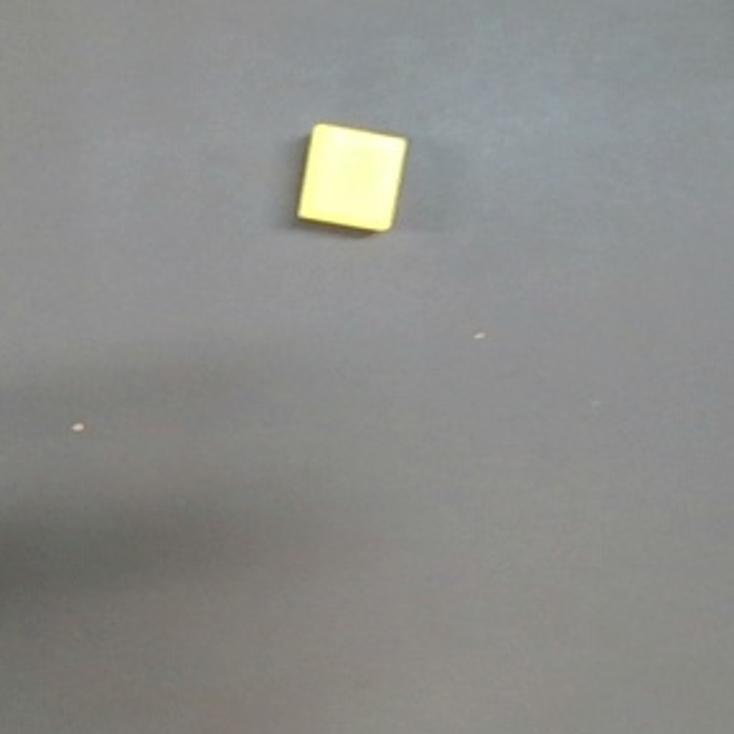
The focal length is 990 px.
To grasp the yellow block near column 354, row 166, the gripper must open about 0.050 m.
